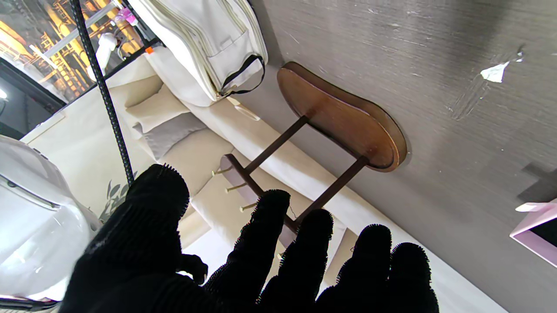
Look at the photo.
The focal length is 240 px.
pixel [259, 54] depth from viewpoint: 14 in
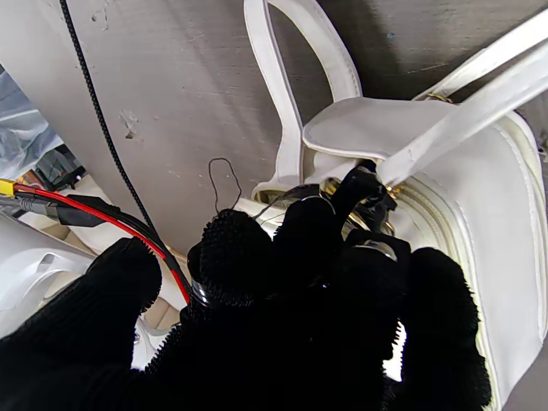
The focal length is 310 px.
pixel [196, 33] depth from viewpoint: 10 in
